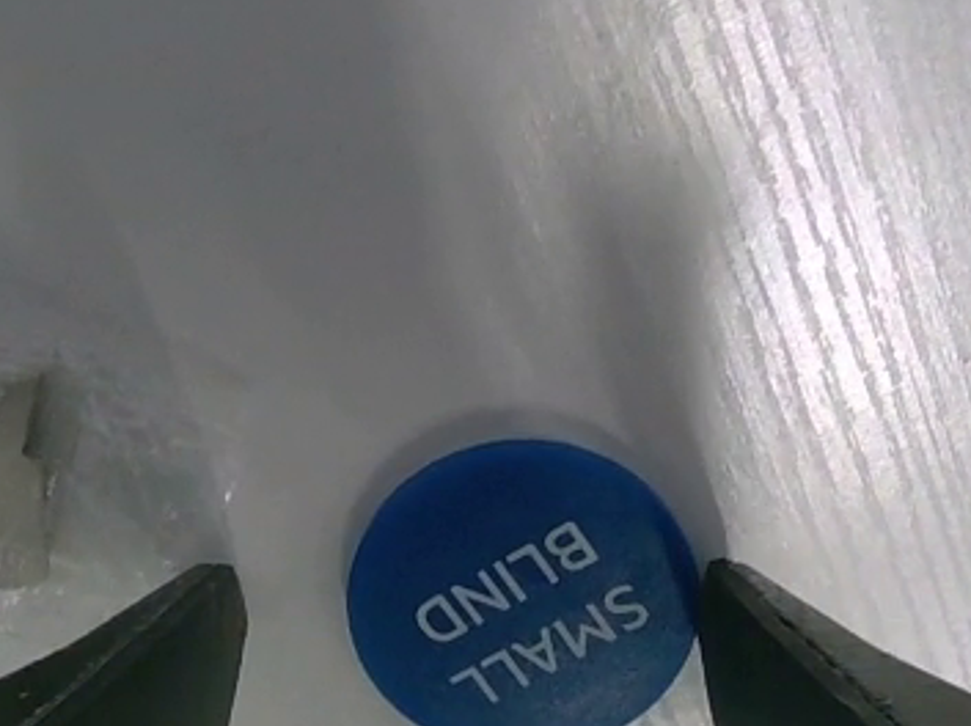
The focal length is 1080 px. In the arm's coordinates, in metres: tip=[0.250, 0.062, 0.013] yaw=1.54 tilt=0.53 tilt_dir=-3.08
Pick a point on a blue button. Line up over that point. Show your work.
Blue button: at (526, 578)
Going straight down, the gripper lands at: (465, 589)
Offset right in the picture ≈ 0.009 m
Offset up in the picture ≈ 0.003 m
Picture right, in the arm's axes = (cos(yaw), sin(yaw)) = (cos(1.54), sin(1.54)) = (0.031, 1.000)
Picture up, in the arm's axes = (-sin(yaw), cos(yaw)) = (-1.000, 0.031)
Move = offset right × picture right + offset up × picture up = 0.009 × (0.031, 1.000) + 0.003 × (-1.000, 0.031) = (-0.003, 0.009) m
New position = tip + move = (0.250, 0.062) + (-0.003, 0.009) = (0.247, 0.071) m
Length of the move = √((-0.003)² + 0.009²) = 0.009 m
Already lined up (within 0.02 m)? 0.009 < 0.02, so yes
